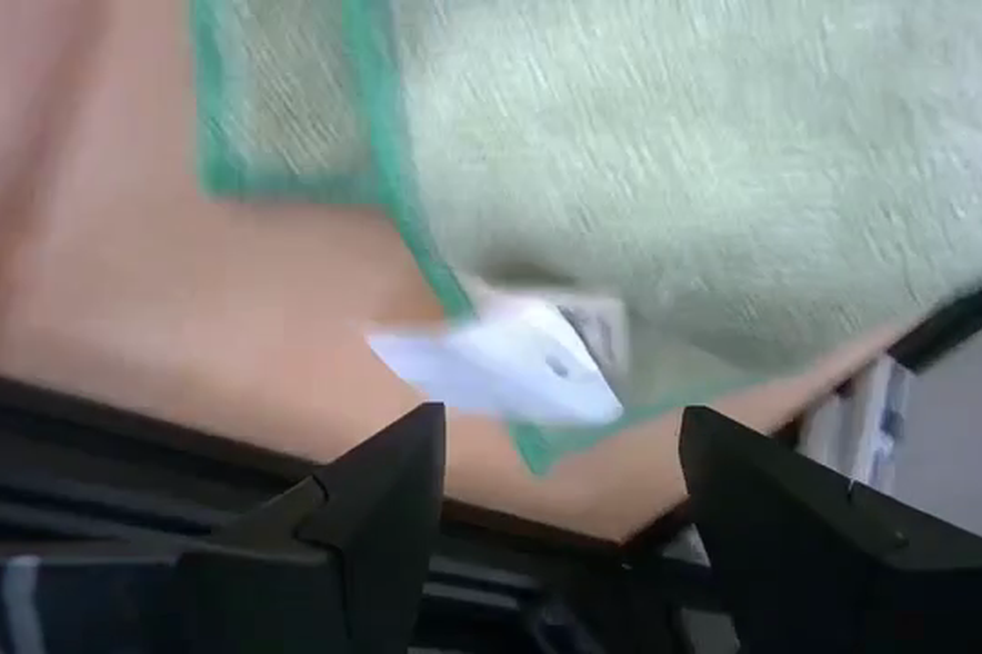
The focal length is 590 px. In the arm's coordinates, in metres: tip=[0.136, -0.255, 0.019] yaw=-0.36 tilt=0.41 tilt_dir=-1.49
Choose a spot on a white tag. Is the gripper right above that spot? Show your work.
White tag: pixel (501, 355)
Where the gripper would land: (552, 364)
Offset right in the image ≈ -0.011 m
Offset up in the image ≈ 0.000 m
Image right, in the arm's axes = (cos(yaw), sin(yaw)) = (cos(-0.36), sin(-0.36)) = (0.936, -0.352)
Image up, in the arm's axes = (-sin(yaw), cos(yaw)) = (0.352, 0.936)
Move = offset right × image right + offset up × image up = -0.011 × (0.936, -0.352) + 0.000 × (0.352, 0.936) = (-0.010, 0.004) m
Target = tip + move = (0.136, -0.255) + (-0.010, 0.004) = (0.126, -0.251) m
Distance to move = √((-0.010)² + 0.004²) = 0.011 m
Lined up (within 0.02 m)? 0.011 < 0.02, so yes
